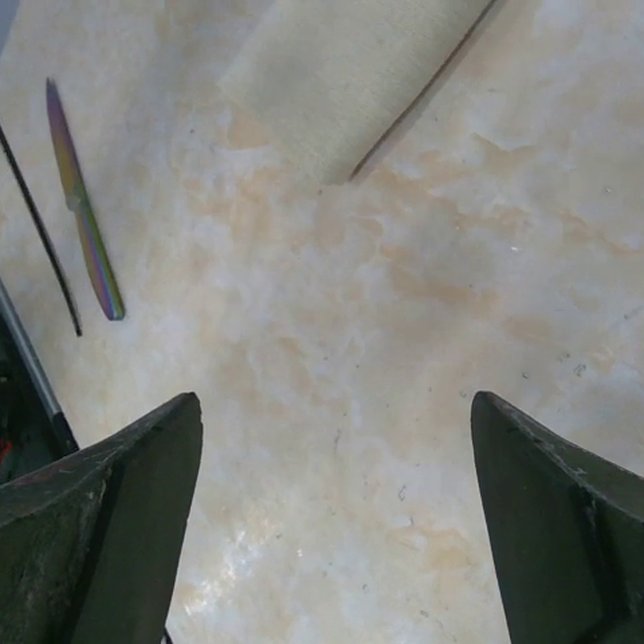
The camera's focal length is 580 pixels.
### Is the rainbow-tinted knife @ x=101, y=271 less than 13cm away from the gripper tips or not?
no

